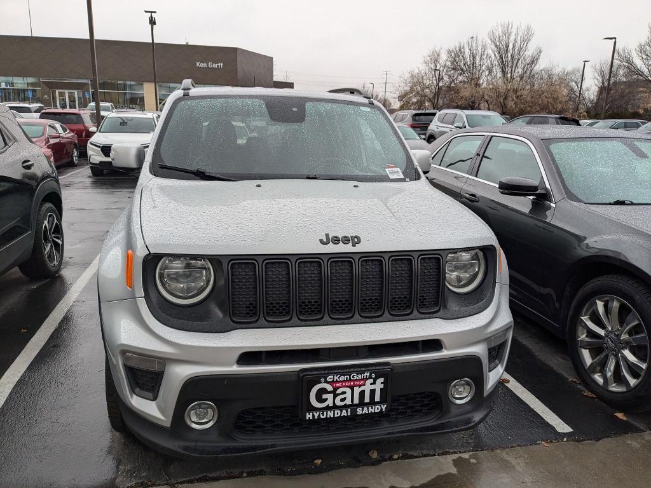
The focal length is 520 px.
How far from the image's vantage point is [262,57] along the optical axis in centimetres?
6806

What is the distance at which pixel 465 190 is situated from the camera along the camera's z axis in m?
5.13

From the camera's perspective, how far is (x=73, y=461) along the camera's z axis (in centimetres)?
271

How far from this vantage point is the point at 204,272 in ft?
7.41

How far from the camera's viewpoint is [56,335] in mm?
4262

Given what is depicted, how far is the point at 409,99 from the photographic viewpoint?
2307 inches

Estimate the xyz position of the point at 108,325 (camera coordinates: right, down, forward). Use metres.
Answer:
(-0.95, 0.35, 2.28)

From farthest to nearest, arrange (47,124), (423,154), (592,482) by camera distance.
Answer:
(47,124)
(423,154)
(592,482)

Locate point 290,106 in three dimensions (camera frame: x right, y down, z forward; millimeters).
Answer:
(-244, -970, 3688)

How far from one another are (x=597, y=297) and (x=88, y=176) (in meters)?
13.9

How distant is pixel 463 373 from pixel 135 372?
56.9 inches

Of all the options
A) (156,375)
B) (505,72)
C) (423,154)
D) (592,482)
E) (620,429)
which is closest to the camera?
(156,375)

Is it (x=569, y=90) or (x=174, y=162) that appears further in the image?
(x=569, y=90)

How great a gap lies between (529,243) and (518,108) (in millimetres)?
43575

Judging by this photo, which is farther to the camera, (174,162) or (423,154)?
(423,154)

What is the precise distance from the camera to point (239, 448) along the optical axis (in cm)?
223

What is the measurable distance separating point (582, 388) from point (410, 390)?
1.94 m

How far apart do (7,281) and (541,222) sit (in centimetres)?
528

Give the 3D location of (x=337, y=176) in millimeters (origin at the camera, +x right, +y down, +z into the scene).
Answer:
(74, -423, 3271)

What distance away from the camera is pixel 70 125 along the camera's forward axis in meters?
18.0

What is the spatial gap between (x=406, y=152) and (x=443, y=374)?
6.10 ft

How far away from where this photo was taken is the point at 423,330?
232 cm

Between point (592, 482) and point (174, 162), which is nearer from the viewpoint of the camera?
point (592, 482)
